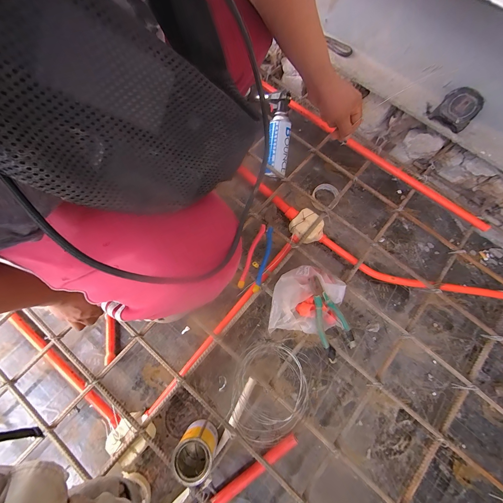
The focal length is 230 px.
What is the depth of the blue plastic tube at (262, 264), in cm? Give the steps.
Edge pixels: (272, 226), (256, 291)
True size ≈ 18.1 cm
Apparent size = √((272 − 256)² + (291 − 226)²) = 67 px
Depth = focal length × true size ÷ apparent size = 230 × 18.1 ÷ 67 = 62.1 cm
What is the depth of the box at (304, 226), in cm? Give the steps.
Edge pixels: (294, 217), (321, 237)
True size ≈ 10.3 cm
Apparent size = √((321 − 294)² + (237 − 217)²) = 34 px
Depth = focal length × true size ÷ apparent size = 230 × 10.3 ÷ 34 = 69.7 cm
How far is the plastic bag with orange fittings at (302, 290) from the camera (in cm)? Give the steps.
Edge pixels: (272, 298), (343, 298)
True size ≈ 18.8 cm
Apparent size = 343 − 272 = 71 px
Depth = focal length × true size ÷ apparent size = 230 × 18.8 ÷ 71 = 60.9 cm
